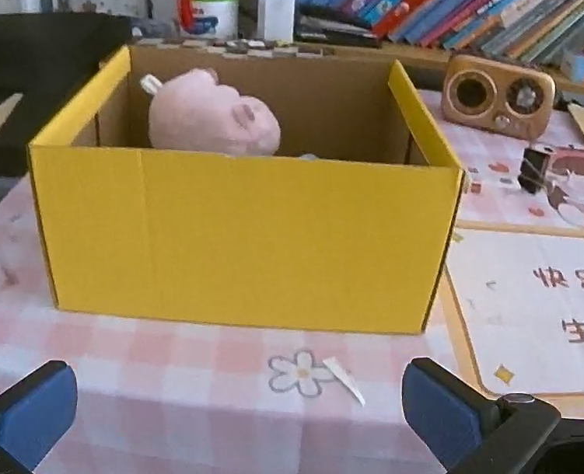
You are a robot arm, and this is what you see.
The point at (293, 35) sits 81.0 cm from the camera.
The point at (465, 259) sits 44.7 cm from the camera.
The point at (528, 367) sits 34.8 cm from the camera.
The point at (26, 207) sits 45.8 cm from the camera.
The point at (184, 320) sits 36.0 cm from the camera.
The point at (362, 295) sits 34.9 cm from the camera.
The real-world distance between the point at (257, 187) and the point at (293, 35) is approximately 57.1 cm.
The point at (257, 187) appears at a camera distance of 30.5 cm.
